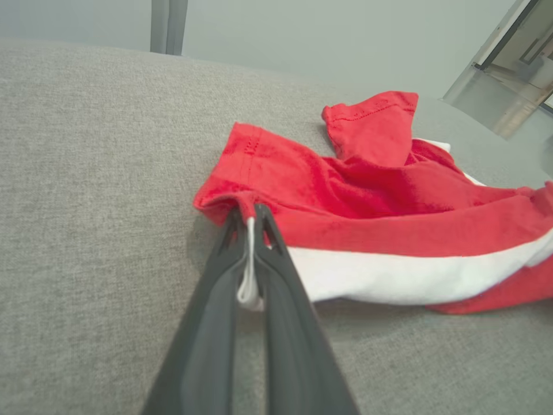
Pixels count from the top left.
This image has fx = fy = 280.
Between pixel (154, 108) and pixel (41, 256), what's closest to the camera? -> pixel (41, 256)
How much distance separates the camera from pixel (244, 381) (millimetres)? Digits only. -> 109
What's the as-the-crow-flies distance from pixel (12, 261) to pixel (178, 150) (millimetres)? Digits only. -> 106
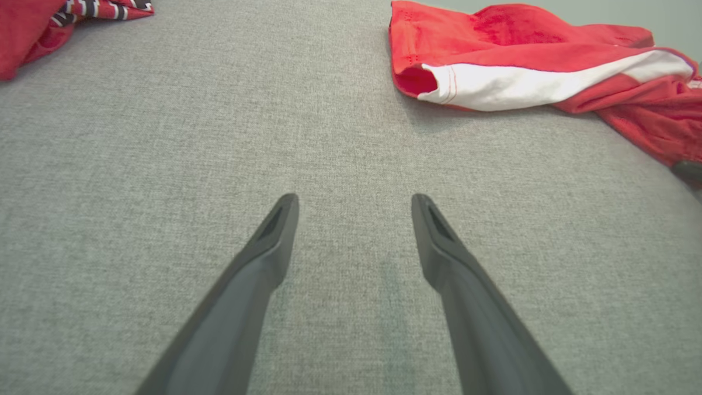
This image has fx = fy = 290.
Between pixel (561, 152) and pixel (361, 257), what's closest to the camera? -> pixel (361, 257)
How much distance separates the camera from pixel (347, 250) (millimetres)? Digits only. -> 132
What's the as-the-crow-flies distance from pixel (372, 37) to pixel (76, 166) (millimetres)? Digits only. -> 226
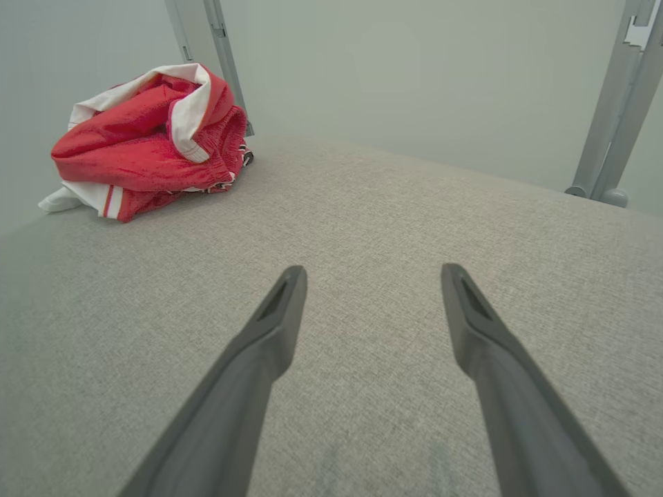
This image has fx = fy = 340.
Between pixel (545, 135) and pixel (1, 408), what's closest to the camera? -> pixel (1, 408)
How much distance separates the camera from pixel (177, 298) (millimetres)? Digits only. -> 265
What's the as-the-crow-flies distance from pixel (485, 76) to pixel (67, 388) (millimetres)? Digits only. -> 704
